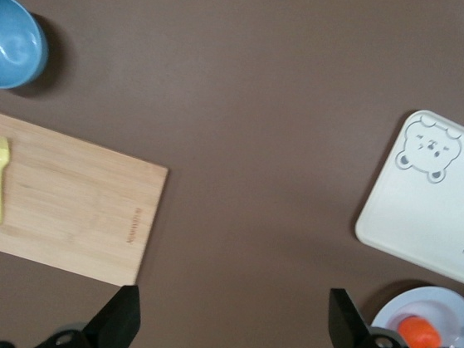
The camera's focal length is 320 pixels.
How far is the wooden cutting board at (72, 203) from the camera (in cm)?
54.6
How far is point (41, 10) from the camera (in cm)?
51.8
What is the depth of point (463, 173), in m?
0.601
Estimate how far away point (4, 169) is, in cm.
54.7
